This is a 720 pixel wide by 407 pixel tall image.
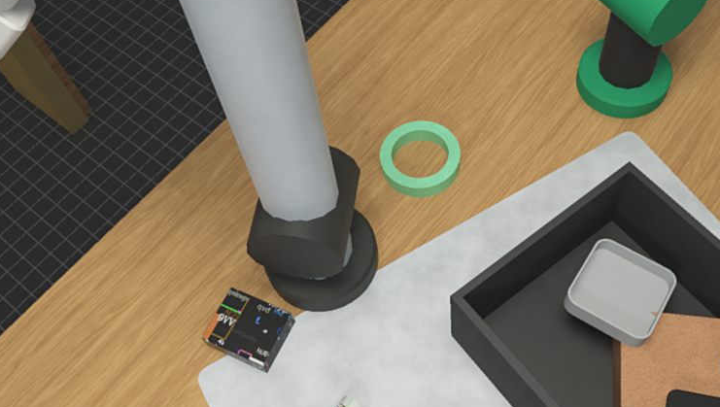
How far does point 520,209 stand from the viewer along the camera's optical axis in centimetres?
97.5

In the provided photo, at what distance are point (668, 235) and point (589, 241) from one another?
106 millimetres

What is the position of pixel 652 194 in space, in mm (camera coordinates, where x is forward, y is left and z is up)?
(837, -323, 10)

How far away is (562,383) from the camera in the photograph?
85.7 centimetres

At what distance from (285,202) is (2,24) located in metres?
0.295

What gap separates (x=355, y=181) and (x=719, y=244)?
0.393m

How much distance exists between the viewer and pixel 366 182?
102.4cm

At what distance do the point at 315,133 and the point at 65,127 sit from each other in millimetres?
1726

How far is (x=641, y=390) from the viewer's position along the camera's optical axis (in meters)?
0.791

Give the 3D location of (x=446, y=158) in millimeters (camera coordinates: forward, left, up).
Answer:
(1028, -116, 60)

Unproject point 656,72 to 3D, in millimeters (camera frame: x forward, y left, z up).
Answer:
(1016, -397, 176)

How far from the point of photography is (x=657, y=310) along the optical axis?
0.832 metres

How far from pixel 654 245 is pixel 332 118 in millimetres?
460

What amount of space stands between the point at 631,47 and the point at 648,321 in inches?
13.47

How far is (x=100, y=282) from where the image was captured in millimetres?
995

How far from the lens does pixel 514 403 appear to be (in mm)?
836

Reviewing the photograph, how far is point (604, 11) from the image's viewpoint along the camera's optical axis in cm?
112.3

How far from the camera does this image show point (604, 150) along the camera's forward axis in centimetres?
100.4
